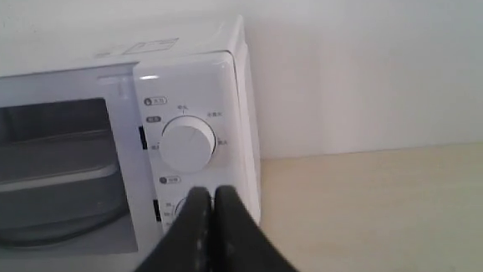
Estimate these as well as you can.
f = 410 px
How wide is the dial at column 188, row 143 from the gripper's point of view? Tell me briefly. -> roughly 4 centimetres
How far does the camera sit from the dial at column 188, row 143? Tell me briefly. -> Close to 34 centimetres.
